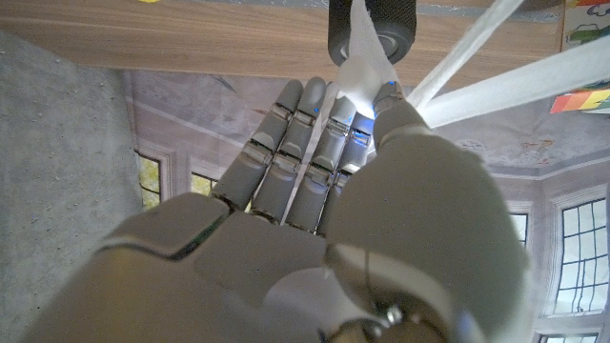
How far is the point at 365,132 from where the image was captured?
0.407 ft

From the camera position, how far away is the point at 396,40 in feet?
0.598

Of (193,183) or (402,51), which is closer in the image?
(402,51)

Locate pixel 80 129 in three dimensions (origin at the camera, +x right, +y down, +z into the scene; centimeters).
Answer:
(-53.5, -10.8, 49.7)

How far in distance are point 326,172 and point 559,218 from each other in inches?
33.38

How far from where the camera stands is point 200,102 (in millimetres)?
518

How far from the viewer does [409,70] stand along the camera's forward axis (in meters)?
0.468

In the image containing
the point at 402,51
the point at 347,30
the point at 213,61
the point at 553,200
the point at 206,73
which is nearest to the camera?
the point at 347,30

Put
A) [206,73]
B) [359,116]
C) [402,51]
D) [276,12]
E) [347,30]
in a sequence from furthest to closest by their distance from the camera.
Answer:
1. [206,73]
2. [276,12]
3. [402,51]
4. [347,30]
5. [359,116]

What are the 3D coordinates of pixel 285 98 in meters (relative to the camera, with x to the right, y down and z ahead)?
(-0.013, -0.043, 0.122)

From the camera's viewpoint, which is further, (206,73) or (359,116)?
(206,73)

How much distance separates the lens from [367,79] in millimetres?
106

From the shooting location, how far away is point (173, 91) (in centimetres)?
51.5

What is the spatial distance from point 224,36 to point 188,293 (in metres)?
0.415

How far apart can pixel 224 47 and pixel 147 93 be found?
26.8 centimetres

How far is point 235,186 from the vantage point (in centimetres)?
9.1

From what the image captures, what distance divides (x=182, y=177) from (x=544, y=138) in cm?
99.5

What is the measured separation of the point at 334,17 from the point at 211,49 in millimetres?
310

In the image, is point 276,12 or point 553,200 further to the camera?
point 553,200

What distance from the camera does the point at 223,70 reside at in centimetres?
49.6

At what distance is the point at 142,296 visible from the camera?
47 millimetres

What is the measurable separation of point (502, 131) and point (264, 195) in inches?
28.96

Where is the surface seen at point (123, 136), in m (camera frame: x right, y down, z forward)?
(-0.537, -0.113, 0.614)
